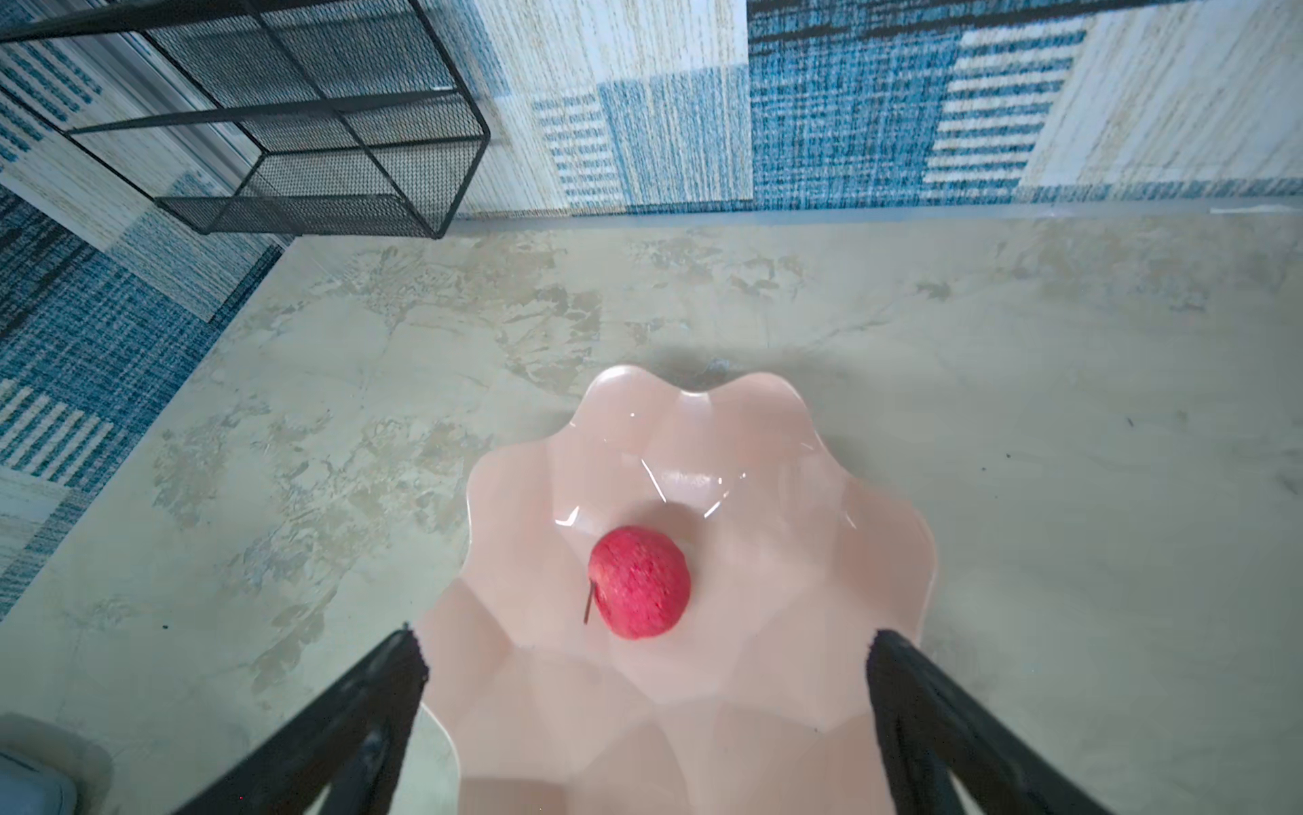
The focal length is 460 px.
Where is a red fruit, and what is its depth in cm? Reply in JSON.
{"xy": [640, 575], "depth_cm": 22.9}
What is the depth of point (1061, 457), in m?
0.262
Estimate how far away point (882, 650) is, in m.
0.090
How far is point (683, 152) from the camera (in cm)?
42.1
